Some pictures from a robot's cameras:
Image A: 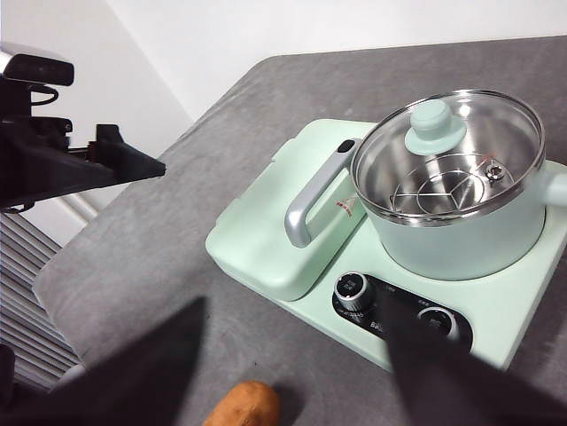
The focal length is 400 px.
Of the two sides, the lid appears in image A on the right.
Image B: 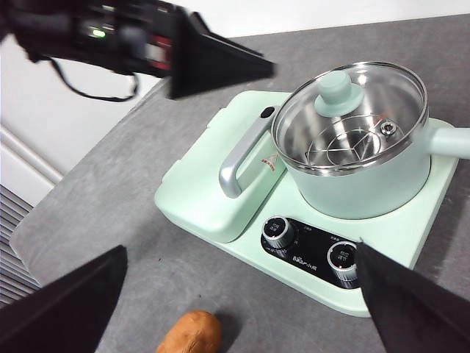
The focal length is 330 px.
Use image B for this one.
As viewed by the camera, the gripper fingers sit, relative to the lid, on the left.
